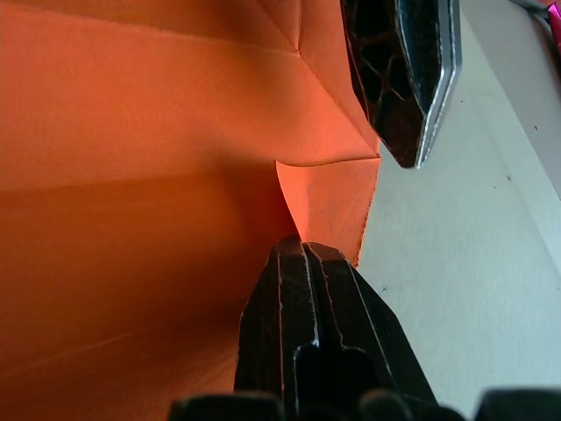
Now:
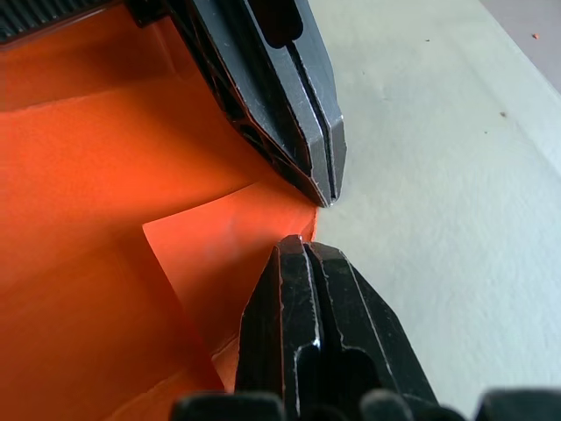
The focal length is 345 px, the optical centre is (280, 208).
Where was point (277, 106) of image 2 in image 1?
moved
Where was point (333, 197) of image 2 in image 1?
moved
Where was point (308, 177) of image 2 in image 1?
moved
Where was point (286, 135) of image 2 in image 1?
moved
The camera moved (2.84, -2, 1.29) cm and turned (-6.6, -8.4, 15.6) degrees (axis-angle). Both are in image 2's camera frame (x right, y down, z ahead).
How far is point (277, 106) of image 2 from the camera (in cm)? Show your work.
In image 1: it moved, so can't triangulate
Estimated depth ≈ 9.3 cm
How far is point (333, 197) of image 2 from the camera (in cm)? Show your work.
In image 1: it moved, so can't triangulate
Estimated depth ≈ 11.2 cm
